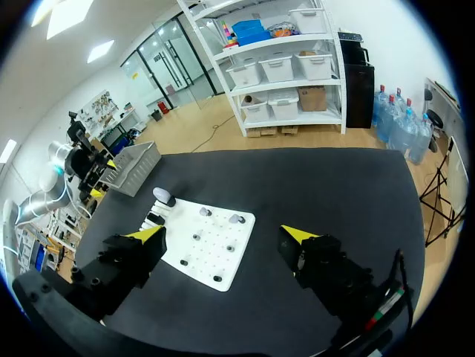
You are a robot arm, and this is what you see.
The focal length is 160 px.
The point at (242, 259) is 0 in above the table.
